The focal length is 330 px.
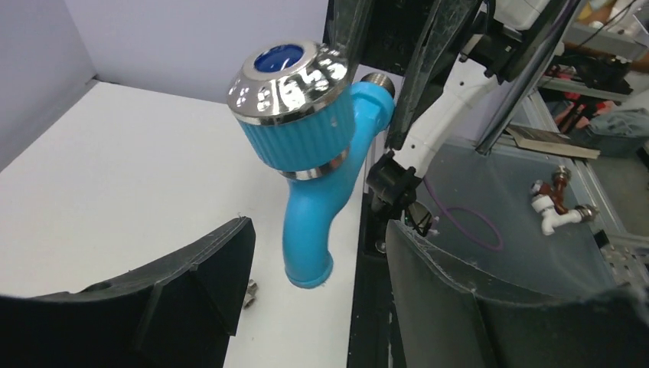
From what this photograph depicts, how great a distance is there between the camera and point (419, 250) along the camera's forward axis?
0.103m

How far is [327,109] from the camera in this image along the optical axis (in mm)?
94

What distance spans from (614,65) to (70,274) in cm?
162.7

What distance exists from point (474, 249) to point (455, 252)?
43 millimetres

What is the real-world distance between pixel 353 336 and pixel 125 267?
1.265ft

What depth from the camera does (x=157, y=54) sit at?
818 millimetres

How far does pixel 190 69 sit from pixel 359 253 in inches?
24.55

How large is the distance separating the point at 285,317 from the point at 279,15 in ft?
1.976

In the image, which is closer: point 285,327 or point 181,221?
point 285,327

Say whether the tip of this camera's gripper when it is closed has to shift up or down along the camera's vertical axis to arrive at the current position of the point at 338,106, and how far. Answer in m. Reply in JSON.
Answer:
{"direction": "up", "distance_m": 0.040}

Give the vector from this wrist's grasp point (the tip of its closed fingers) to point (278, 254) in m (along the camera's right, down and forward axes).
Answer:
(-0.086, 0.101, 0.441)

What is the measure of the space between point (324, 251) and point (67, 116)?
876mm

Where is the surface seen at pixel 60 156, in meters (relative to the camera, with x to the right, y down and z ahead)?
(-0.554, -0.065, 0.676)

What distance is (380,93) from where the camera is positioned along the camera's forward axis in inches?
6.30

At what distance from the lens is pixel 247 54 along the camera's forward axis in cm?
78.5

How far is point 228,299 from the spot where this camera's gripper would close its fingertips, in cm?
5.1

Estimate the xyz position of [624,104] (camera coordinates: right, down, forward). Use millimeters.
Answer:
(2084, -584, 2313)

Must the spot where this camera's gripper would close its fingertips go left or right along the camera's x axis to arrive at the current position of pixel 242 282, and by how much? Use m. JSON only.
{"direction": "left", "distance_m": 0.030}

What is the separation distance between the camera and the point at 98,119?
756 mm

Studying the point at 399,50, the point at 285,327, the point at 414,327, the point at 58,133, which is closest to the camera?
the point at 414,327

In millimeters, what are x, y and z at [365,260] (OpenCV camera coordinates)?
(66, 132, 604)

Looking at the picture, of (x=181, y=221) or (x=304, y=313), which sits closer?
(x=304, y=313)

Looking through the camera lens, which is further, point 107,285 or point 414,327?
point 414,327

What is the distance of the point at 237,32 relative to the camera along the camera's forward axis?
0.747 meters

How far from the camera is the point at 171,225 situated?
0.601 meters

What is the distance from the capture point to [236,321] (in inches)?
5.01

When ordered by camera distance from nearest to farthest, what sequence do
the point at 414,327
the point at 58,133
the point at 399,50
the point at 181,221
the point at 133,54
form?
1. the point at 414,327
2. the point at 399,50
3. the point at 181,221
4. the point at 58,133
5. the point at 133,54
